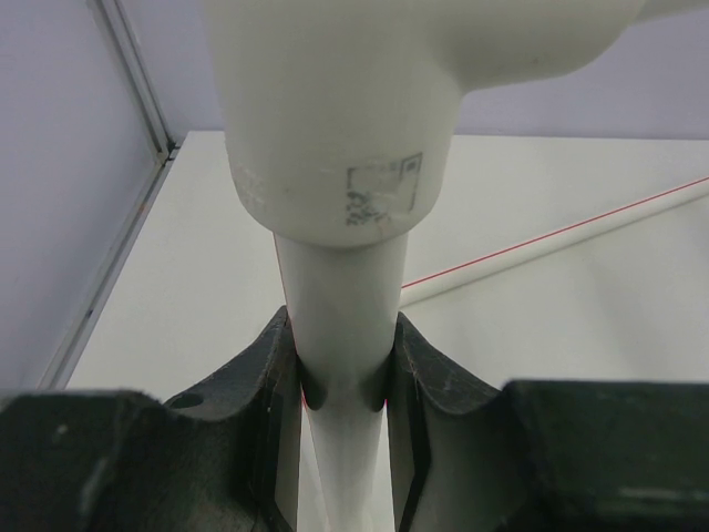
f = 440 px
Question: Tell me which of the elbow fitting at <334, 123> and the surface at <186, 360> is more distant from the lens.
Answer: the surface at <186, 360>

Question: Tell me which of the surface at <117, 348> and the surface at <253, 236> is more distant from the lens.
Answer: the surface at <253, 236>

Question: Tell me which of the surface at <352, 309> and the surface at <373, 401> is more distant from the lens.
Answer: the surface at <373, 401>

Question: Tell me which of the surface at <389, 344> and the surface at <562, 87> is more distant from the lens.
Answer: the surface at <562, 87>

